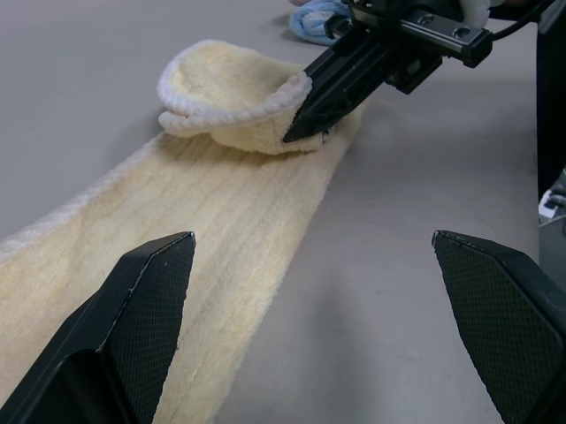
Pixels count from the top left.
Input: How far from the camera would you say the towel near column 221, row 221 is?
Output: approximately 6.9 in
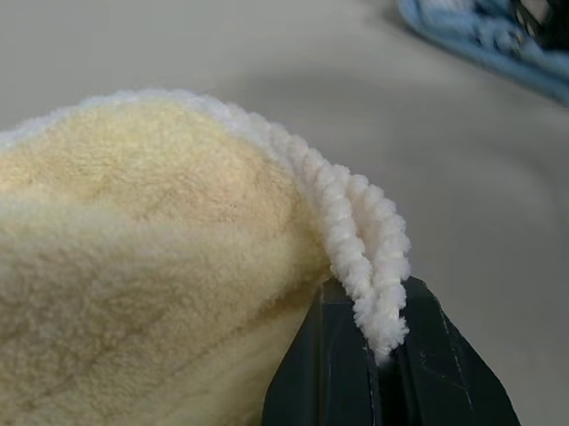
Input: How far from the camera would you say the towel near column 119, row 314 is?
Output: approximately 3.4 in
